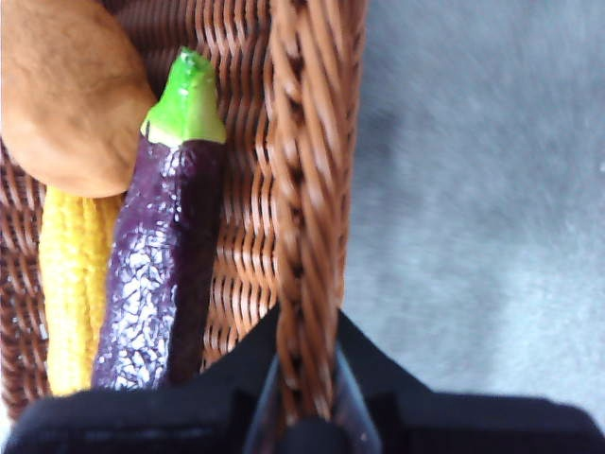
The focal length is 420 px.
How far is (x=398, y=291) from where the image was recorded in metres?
0.17

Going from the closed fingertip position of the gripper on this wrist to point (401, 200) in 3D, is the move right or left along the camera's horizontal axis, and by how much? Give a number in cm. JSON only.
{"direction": "right", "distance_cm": 3.6}

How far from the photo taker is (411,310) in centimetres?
17.3

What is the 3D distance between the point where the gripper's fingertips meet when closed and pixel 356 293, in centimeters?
5.4

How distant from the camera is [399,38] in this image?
0.528ft

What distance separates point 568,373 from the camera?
0.15 m

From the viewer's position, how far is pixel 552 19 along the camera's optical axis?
13.8 centimetres

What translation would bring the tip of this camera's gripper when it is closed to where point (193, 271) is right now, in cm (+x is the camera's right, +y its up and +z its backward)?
(-3.8, 1.1, -0.7)

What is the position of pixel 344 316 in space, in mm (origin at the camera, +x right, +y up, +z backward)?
(9, -24, -110)

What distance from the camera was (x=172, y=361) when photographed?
137 mm

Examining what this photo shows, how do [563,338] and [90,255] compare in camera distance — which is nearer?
[563,338]

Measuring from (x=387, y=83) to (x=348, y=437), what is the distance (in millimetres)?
131

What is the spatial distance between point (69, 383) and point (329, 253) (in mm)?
138

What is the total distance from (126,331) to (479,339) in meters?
0.13

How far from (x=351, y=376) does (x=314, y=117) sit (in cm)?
5.3

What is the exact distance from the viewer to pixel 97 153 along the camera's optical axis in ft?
0.49

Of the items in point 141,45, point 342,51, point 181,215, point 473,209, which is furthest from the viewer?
point 141,45

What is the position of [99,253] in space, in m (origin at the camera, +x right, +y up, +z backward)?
(-0.085, -0.011, -0.172)

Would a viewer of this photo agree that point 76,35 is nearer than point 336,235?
No

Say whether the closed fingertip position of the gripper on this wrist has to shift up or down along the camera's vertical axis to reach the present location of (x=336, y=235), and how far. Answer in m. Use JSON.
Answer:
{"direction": "up", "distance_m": 0.024}

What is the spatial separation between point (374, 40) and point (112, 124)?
4.02 inches

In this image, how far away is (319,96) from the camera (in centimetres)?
8.7

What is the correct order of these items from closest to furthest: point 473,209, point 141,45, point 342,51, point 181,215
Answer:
1. point 342,51
2. point 181,215
3. point 473,209
4. point 141,45

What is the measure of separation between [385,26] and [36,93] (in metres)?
0.13

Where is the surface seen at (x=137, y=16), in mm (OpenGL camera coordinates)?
(-73, 89, -182)

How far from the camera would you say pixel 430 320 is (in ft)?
0.56

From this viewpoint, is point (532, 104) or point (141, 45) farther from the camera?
point (141, 45)
